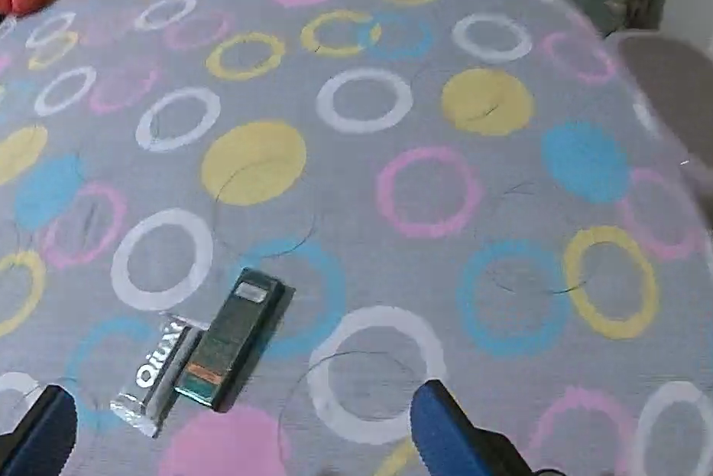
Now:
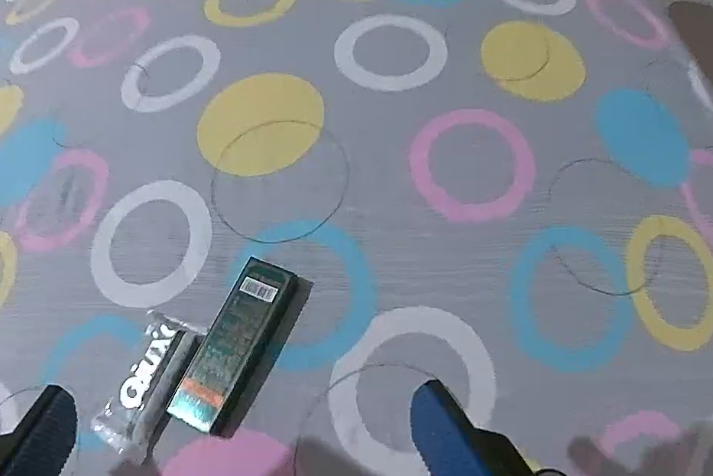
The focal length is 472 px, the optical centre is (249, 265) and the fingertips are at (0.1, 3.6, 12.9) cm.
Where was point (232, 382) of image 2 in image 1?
[229, 365]
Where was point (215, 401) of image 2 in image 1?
[214, 380]
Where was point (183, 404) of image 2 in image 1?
[188, 384]
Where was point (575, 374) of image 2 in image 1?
[516, 358]
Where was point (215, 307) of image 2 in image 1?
[216, 307]
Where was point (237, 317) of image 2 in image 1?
[233, 315]
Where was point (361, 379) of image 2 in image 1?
[334, 363]
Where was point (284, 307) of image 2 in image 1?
[272, 307]
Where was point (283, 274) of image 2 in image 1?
[271, 281]
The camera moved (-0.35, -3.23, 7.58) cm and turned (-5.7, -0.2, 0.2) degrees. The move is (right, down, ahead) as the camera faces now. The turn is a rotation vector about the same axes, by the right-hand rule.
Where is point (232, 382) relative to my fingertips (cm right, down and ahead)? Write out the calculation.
In image 1: (229, 365)
Lens distortion: small
Corrected for the turn = (229, 365) rotated by (5.7, 0.2, -0.2) degrees = (231, 317)
Shift in y = 317 - 382 = -65 px
Pixels from centre = 317 - 265 = 52 px
Depth = (focal length * move down - pixels from centre * move ahead) / shift = (472 * (-3.23) - 52 * 7.58) / (-65) = (-1524.56 - 394.16) / (-65) = -1918.72 / (-65) = 29.5 cm
Right of the camera = (x - centre x) * depth / focal length = (232 - 249) * 29.5 / 472 = -1.1 cm
Down from the camera = (y - centre y) * depth / focal length = (382 - 265) * 29.5 / 472 = 7.3 cm
From the fingertips = (right, down, depth) - fingertips = (-1.1, 7.3, 29.5) - (0.1, 3.6, 12.9) = (-1.2, 3.7, 16.6) cm
Between the fingers? no
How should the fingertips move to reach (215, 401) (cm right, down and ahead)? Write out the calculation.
In image 1: (214, 380)
Lens distortion: small
Corrected for the turn = (214, 380) rotated by (5.7, 0.2, -0.2) degrees = (217, 331)
Shift in y = 331 - 401 = -70 px
Pixels from centre = 331 - 265 = 66 px
Depth = (focal length * move down - pixels from centre * move ahead) / shift = (472 * (-3.23) - 66 * 7.58) / (-70) = (-1524.56 - 500.28) / (-70) = -2024.84 / (-70) = 28.9 cm
Right of the camera ≈ -2.1 cm
Down from the camera ≈ 8.6 cm
From the fingertips = (right, down, depth) - fingertips = (-2.1, 8.6, 28.9) - (0.1, 3.6, 12.9) = (-2.2, 5.0, 16.0) cm
Between the fingers? no
